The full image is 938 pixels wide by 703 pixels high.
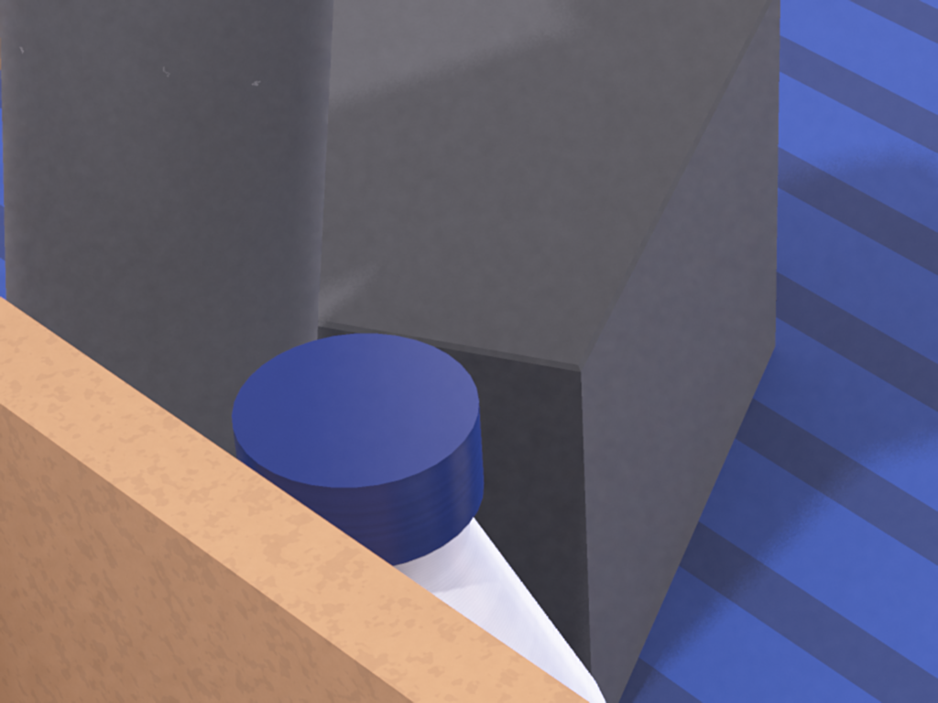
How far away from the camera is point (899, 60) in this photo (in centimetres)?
78.0

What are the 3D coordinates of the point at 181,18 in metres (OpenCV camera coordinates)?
(-0.037, -0.043, 0.399)

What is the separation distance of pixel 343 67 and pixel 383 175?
40mm

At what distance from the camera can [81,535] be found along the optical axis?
1.069 feet

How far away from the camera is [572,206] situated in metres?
0.57

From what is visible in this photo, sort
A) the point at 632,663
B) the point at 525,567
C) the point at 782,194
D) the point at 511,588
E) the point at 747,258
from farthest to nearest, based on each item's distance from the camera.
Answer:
the point at 782,194 > the point at 747,258 > the point at 632,663 > the point at 525,567 > the point at 511,588

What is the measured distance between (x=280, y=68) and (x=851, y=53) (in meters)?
0.40

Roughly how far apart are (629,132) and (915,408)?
0.12 m

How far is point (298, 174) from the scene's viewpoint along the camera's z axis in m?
0.42

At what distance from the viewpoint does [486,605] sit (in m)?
0.38

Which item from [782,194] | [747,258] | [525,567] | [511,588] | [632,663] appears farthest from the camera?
[782,194]

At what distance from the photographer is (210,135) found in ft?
1.35

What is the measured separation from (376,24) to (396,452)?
0.890 ft

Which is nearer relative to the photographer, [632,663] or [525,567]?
[525,567]

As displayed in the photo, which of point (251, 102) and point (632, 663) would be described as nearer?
point (251, 102)

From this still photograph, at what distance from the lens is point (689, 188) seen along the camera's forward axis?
583 millimetres

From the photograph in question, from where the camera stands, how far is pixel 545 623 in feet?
1.30

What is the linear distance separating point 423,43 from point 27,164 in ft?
0.68

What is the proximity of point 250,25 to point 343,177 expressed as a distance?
17.7 cm

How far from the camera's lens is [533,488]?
55.0cm

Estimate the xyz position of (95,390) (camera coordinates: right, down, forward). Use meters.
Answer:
(-0.040, 0.004, 0.327)

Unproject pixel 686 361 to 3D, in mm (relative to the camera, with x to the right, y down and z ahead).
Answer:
(43, 2, 605)

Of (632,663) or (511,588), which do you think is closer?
(511,588)
